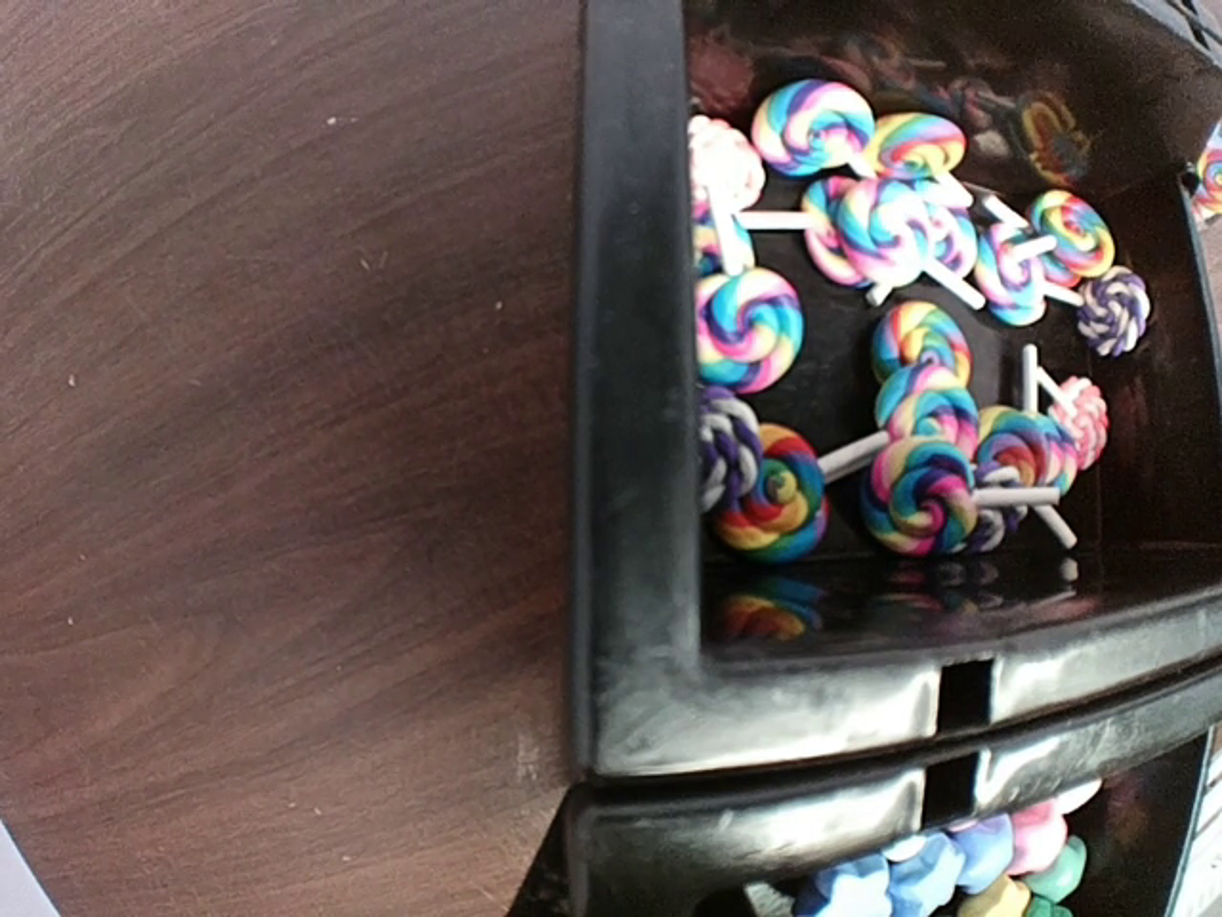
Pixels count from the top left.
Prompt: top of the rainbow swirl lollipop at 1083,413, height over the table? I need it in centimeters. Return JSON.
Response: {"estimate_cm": 6.2}

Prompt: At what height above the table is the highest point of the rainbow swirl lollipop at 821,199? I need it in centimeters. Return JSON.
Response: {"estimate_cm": 6.4}

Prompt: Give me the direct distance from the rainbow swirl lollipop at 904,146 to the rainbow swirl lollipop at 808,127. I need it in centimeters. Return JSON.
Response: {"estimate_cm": 2.5}

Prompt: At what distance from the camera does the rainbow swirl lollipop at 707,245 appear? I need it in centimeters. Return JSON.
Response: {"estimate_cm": 12.0}

